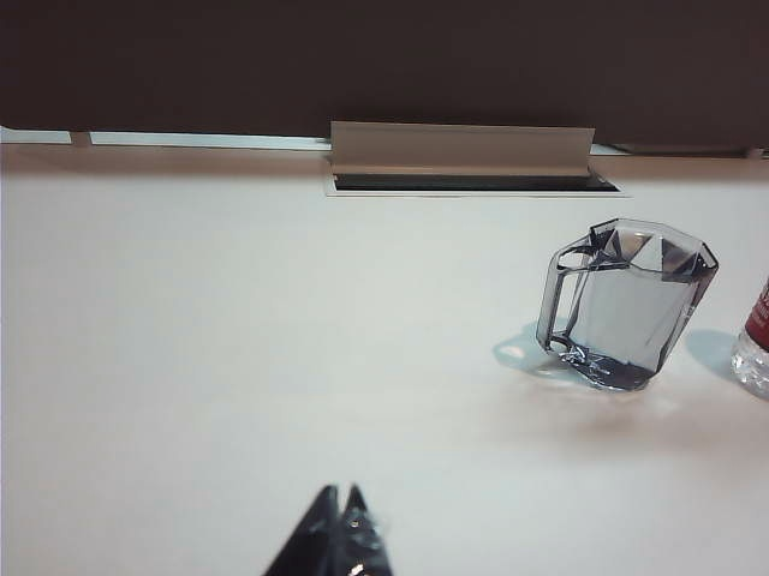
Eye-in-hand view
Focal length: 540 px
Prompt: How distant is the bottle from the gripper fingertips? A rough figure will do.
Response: The bottle sits 41 cm from the gripper's fingertips.

